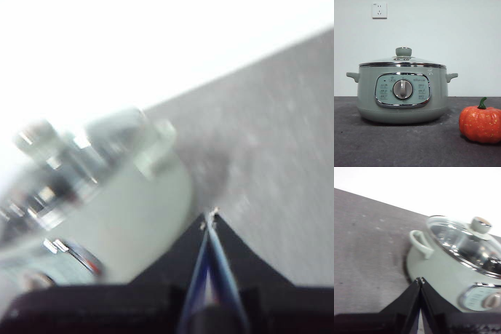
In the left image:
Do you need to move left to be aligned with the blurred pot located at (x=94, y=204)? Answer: yep
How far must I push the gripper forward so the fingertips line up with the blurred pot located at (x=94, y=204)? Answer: approximately 16.5cm
